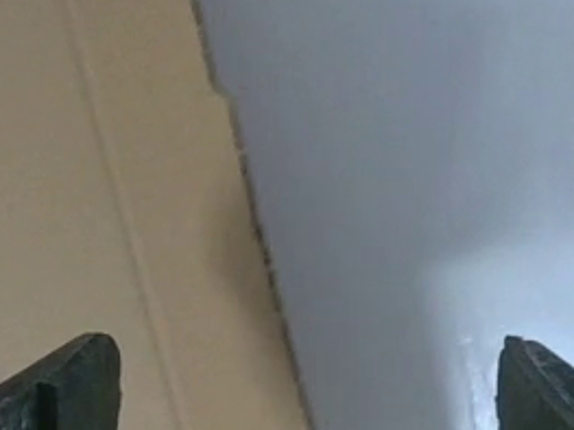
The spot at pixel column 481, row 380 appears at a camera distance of 7 in.
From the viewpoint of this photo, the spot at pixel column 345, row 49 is 7 in away.
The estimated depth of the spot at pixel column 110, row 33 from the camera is 8 in.
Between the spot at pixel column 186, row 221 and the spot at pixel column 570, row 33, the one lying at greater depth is the spot at pixel column 186, row 221.
